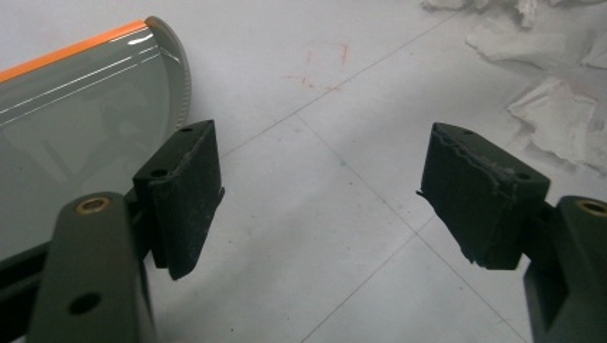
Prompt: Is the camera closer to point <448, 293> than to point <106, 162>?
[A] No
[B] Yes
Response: [B] Yes

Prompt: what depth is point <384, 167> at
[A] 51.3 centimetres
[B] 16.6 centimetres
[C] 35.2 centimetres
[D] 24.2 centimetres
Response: [B] 16.6 centimetres

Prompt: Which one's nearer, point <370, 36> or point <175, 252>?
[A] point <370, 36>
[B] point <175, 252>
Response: [B] point <175, 252>

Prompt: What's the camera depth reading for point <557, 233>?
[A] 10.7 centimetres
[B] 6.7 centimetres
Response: [B] 6.7 centimetres

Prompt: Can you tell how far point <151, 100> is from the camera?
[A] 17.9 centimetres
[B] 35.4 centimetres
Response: [A] 17.9 centimetres

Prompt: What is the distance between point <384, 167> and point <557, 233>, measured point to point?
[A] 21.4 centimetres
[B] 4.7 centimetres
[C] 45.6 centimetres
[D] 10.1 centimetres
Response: [D] 10.1 centimetres

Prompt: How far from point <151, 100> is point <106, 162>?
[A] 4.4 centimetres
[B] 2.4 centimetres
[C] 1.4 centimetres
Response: [A] 4.4 centimetres

